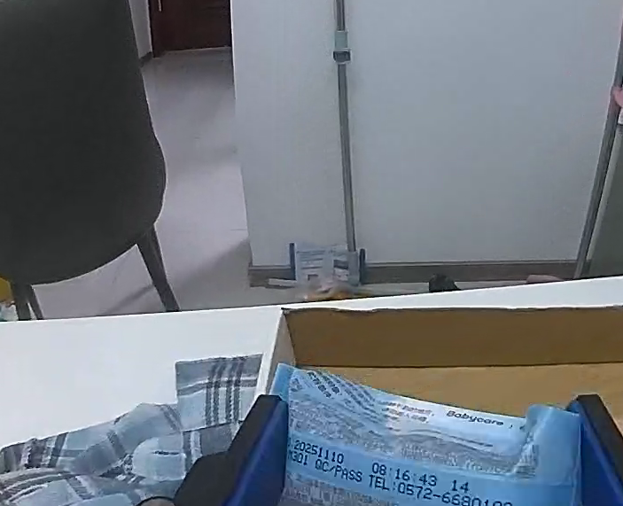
Need to know if point (193, 135) is further from the camera than the blue wipes packet at (421, 472). Answer yes or no. It may not be in the frame, in which case answer None.
yes
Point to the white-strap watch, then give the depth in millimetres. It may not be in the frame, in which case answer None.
None
Point to a white desk, then give the depth in millimetres. It may not be in the frame, in which case answer None.
(75, 366), 297 millimeters
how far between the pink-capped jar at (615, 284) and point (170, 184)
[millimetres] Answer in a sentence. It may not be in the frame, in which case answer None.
None
How far do you reckon point (275, 105) is from point (151, 416)? [millimetres] Answer in a sentence.
It's about 1095 millimeters.
